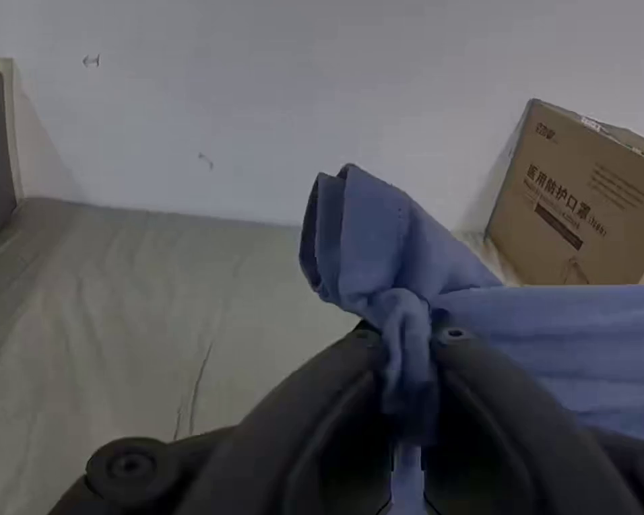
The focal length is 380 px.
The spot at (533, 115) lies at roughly 99.0 centimeters from the camera.
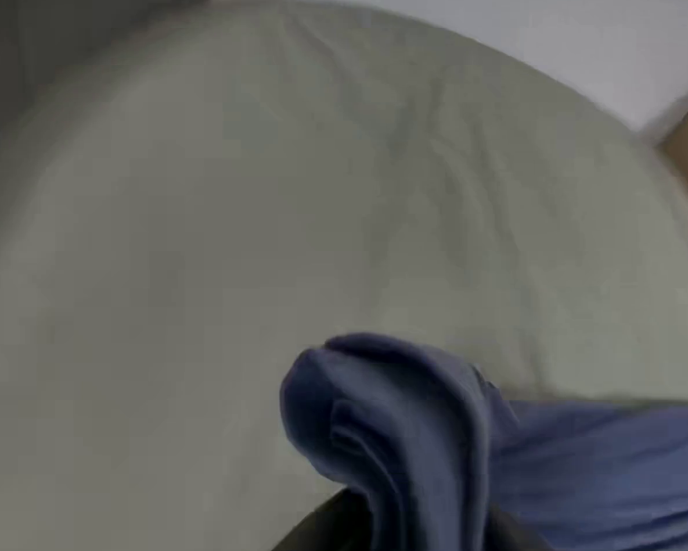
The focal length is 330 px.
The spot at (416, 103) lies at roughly 36.2 centimeters from the camera.
